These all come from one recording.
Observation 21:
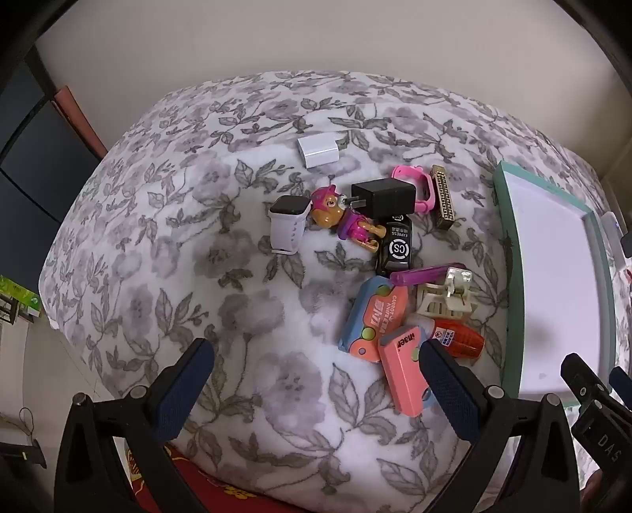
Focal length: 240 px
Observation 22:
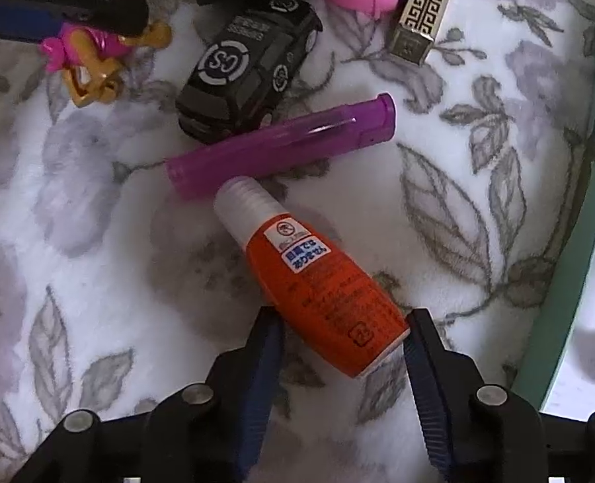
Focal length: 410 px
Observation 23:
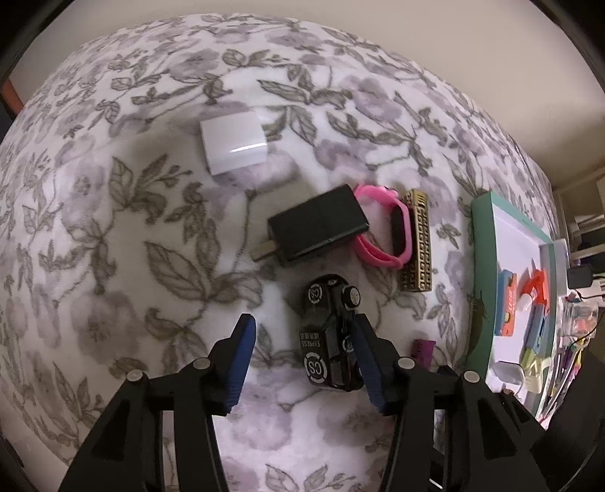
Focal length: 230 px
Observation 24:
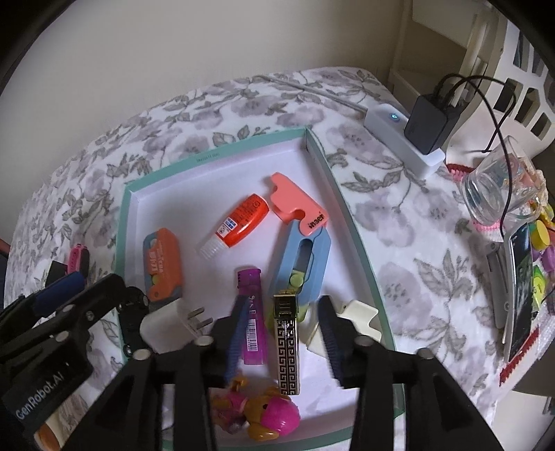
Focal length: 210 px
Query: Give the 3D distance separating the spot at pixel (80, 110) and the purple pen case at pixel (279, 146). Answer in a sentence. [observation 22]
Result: Measured in 3D, the distance from the spot at pixel (80, 110) to the purple pen case at pixel (279, 146) is 101 mm.
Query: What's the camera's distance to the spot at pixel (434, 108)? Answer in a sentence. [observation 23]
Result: Relative to the camera, the spot at pixel (434, 108) sits at a depth of 220 mm.
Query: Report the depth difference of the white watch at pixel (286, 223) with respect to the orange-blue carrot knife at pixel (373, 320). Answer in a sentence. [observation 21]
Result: The extra depth of the white watch at pixel (286, 223) over the orange-blue carrot knife at pixel (373, 320) is 32 mm.
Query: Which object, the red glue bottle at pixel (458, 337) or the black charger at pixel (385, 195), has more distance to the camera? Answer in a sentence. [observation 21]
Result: Ranking the red glue bottle at pixel (458, 337) and the black charger at pixel (385, 195) by depth, the farther comes out as the black charger.
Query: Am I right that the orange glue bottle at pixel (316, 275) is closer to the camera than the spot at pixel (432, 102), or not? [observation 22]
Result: Yep
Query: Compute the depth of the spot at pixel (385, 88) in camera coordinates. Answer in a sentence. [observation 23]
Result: The spot at pixel (385, 88) appears at a camera distance of 206 mm.
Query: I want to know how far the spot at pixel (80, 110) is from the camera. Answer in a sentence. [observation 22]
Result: The spot at pixel (80, 110) lies at roughly 160 mm from the camera.
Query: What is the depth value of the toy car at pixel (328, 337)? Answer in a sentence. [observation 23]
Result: The toy car at pixel (328, 337) is at a depth of 120 mm.
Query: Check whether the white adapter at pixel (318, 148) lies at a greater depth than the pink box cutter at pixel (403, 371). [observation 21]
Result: Yep
